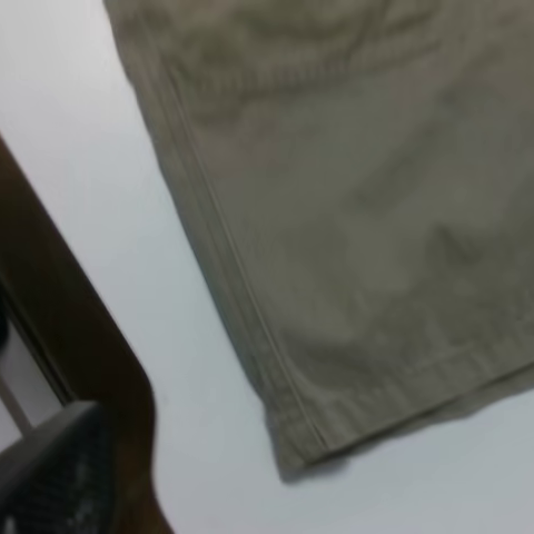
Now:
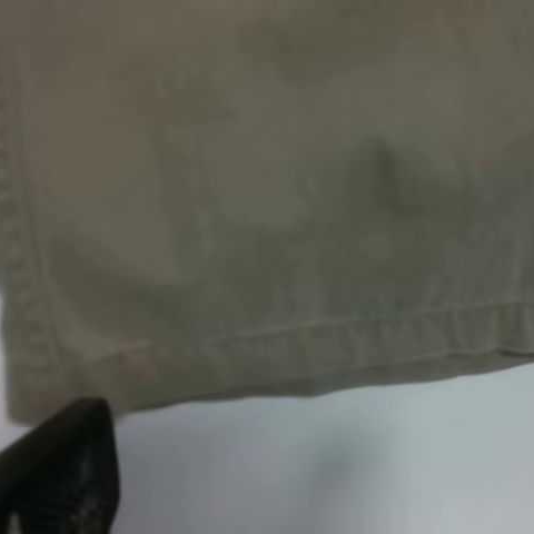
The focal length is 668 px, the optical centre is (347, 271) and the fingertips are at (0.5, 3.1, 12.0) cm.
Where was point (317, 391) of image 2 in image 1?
[470, 408]
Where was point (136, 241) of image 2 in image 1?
[325, 318]
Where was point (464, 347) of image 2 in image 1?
out of view
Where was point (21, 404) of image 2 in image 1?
[290, 451]
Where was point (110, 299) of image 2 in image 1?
[322, 361]
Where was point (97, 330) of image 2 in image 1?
[320, 384]
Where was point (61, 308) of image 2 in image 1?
[297, 374]
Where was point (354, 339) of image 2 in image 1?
[477, 359]
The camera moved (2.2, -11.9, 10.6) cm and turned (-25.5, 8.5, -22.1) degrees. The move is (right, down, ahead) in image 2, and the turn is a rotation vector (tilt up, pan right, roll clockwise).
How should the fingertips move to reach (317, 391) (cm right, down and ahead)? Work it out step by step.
Same point in image 1: (470, 408)
Lens distortion: small
With the camera's turn undone = (470, 408) rotated by (25.5, -8.5, 22.1) degrees = (368, 130)
Shift in y = 130 - 391 = -261 px
Pixels from centre = 130 - 271 = -141 px
Depth = (focal length * move down - pixels from centre * move ahead) / shift = (668 * (-11.9) - (-141) * 10.6) / (-261) = (-7949.2 - (-1494.6)) / (-261) = -6454.6 / (-261) = 24.7 cm
Right of the camera = (x - centre x) * depth / focal length = (317 - 347) * 24.7 / 668 = -1.1 cm
Down from the camera = (y - centre y) * depth / focal length = (391 - 271) * 24.7 / 668 = 4.4 cm
Offset = (right, down, depth) - fingertips = (-1.1, 4.4, 24.7) - (0.5, 3.1, 12.0) = (-1.6, 1.3, 12.7) cm
Between the fingers? no
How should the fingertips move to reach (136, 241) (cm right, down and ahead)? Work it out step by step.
Same point in image 1: (325, 318)
Lens distortion: small
With the camera's turn undone = (325, 318) rotated by (25.5, -8.5, 22.1) degrees = (264, -20)
Shift in y = -20 - 241 = -261 px
Pixels from centre = -20 - 271 = -291 px
Depth = (focal length * move down - pixels from centre * move ahead) / shift = (668 * (-11.9) - (-291) * 10.6) / (-261) = (-7949.2 - (-3084.6)) / (-261) = -4864.6 / (-261) = 18.6 cm
Right of the camera = (x - centre x) * depth / focal length = (136 - 347) * 18.6 / 668 = -5.9 cm
Down from the camera = (y - centre y) * depth / focal length = (241 - 271) * 18.6 / 668 = -0.8 cm
Offset = (right, down, depth) - fingertips = (-5.9, -0.8, 18.6) - (0.5, 3.1, 12.0) = (-6.4, -3.9, 6.6) cm
Between the fingers? no
